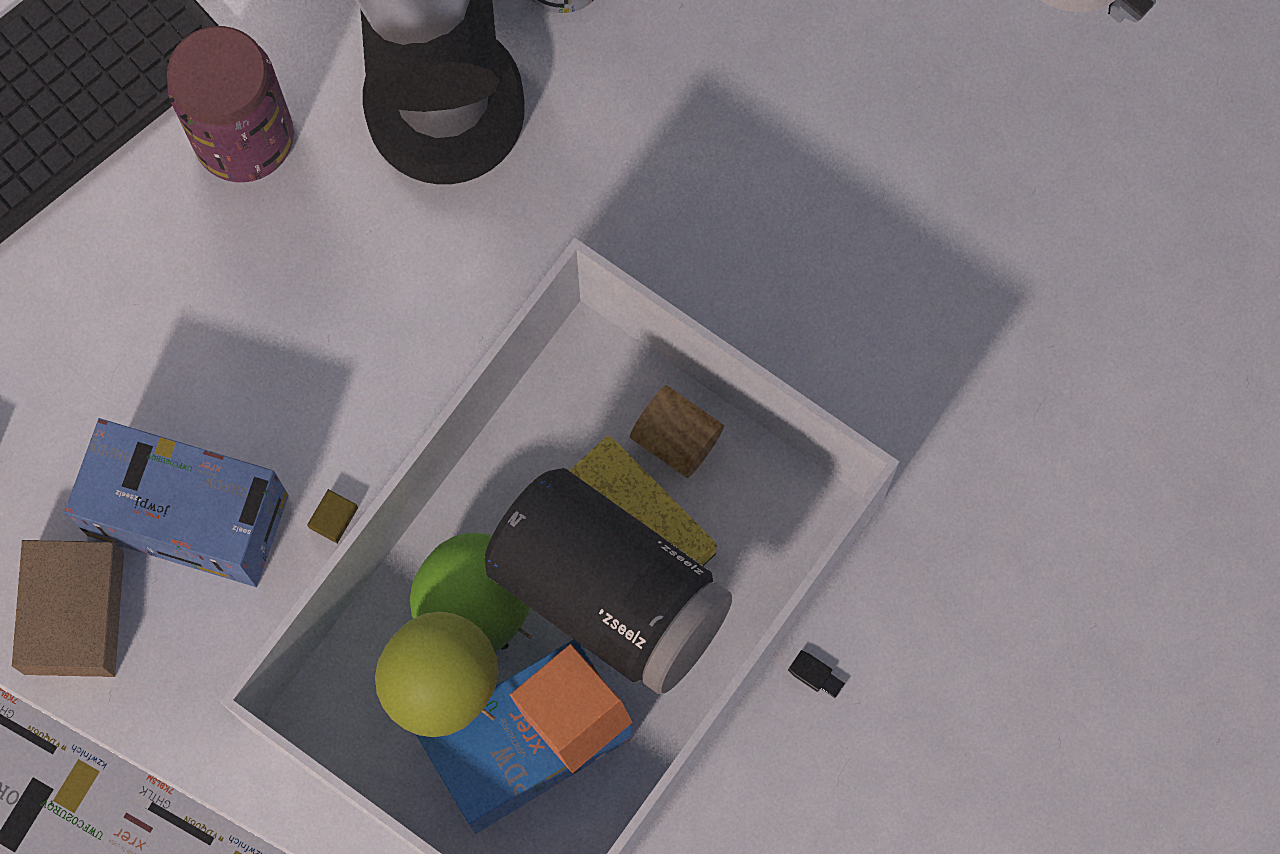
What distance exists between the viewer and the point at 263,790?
5.826 feet

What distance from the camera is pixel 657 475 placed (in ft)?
5.99

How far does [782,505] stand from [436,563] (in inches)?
9.85

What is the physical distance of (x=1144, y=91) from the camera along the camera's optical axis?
1897mm

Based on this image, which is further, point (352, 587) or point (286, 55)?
point (286, 55)

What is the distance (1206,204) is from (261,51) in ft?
2.20

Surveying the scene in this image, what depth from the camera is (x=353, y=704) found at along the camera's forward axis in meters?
1.79

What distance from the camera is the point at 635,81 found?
1899 millimetres

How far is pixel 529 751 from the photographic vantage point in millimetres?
1710

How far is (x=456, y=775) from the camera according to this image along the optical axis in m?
1.71

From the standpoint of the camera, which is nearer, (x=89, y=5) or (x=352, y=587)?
(x=352, y=587)

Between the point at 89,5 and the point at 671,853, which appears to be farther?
the point at 89,5

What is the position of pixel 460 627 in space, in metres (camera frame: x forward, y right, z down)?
(1.672, -0.114, 0.127)

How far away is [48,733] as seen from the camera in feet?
8.63

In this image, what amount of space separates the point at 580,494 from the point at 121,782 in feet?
3.60

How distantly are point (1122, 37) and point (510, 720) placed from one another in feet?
2.19

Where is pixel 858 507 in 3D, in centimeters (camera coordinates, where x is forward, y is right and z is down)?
(170.0, 14.1, 5.2)
